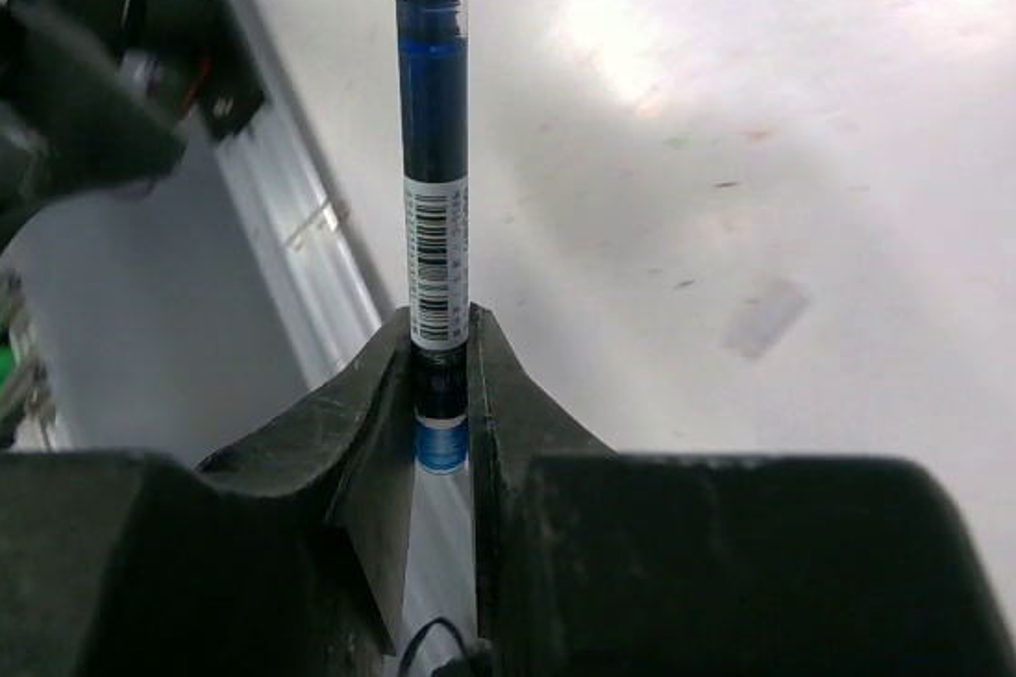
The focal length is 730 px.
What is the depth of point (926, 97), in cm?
29.1
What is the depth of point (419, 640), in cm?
45.1
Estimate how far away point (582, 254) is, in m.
0.391
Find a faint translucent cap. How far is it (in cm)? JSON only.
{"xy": [767, 317], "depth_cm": 33.3}
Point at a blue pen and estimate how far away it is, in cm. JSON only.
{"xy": [430, 73], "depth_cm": 9.4}
